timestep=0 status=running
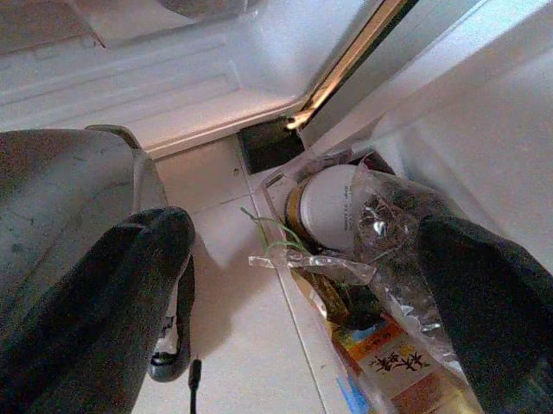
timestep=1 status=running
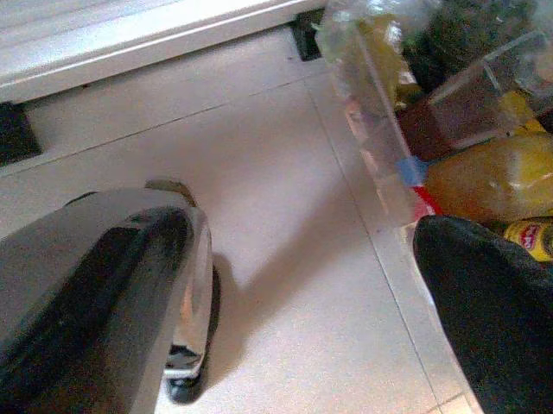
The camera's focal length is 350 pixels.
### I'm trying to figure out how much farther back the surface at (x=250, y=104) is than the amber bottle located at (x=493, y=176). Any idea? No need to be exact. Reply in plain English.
My estimate is 309 millimetres.

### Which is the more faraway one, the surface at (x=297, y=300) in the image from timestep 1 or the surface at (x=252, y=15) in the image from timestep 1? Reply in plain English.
The surface at (x=297, y=300) in the image from timestep 1 is farther.

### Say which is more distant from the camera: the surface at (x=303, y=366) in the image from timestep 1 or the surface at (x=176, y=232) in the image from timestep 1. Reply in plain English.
The surface at (x=303, y=366) in the image from timestep 1 is farther.

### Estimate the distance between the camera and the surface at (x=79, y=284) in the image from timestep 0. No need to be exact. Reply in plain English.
The camera is 62 millimetres from the surface at (x=79, y=284) in the image from timestep 0.

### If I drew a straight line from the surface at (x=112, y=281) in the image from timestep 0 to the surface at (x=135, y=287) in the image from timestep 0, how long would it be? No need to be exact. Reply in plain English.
Straight line: 6 millimetres.

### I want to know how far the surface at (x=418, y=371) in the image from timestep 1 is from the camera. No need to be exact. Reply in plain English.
Roughly 564 millimetres from the viewpoint.

